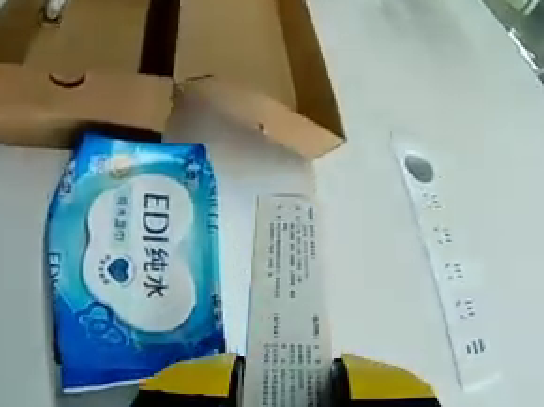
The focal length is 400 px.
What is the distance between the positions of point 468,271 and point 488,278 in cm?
3.5

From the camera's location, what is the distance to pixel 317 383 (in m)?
0.109

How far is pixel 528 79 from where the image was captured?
2.513 feet

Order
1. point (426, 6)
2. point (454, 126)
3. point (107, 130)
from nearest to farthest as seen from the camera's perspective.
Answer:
point (107, 130) → point (454, 126) → point (426, 6)

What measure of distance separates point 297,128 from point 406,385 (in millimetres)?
244

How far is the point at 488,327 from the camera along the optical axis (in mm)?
360

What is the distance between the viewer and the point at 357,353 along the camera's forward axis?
0.301 m

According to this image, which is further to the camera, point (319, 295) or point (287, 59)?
point (287, 59)

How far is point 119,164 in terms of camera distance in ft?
0.885

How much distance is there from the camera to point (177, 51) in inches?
10.53

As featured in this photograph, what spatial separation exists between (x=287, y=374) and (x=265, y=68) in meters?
0.317

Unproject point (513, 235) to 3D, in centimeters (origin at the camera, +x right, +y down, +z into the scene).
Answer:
(31.2, 4.7, 44.8)

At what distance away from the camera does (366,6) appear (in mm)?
613

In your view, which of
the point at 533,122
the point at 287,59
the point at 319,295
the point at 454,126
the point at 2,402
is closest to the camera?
the point at 319,295

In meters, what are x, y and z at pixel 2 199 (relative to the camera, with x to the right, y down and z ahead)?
(-0.208, 0.001, 0.257)

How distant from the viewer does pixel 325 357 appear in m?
0.115

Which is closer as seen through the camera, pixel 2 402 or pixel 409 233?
pixel 2 402

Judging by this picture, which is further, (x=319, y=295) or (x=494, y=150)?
(x=494, y=150)

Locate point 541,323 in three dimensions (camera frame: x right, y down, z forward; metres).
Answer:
(0.327, 0.155, 0.391)

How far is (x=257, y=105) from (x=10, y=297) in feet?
0.741

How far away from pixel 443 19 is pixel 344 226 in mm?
631

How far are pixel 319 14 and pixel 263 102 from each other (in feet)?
1.138

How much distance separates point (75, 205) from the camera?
253 mm
